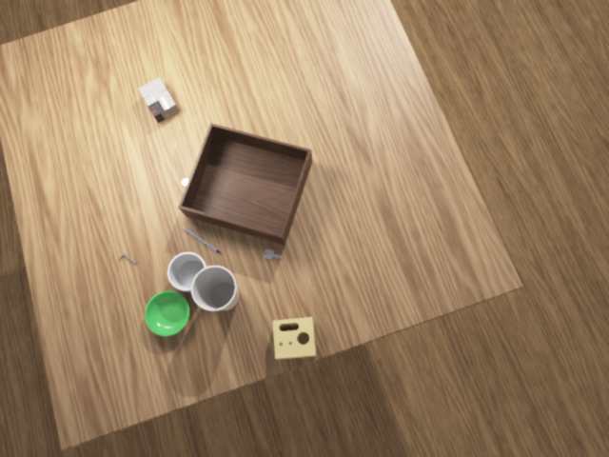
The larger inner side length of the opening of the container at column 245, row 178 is 0.222 m.
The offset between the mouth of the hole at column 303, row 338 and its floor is 0.036 m.
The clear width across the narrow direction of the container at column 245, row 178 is 0.193 m.
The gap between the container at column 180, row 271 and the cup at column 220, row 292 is 0.007 m.
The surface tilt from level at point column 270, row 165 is 0 deg.
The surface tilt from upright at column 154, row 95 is 90 deg.
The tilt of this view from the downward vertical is 16 deg.
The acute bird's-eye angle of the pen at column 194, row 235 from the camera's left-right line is 34 deg.
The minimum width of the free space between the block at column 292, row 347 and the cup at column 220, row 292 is 0.086 m.
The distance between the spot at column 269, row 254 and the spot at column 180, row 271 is 0.197 m.
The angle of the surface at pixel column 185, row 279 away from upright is 89 deg.
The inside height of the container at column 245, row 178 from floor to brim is 0.060 m.
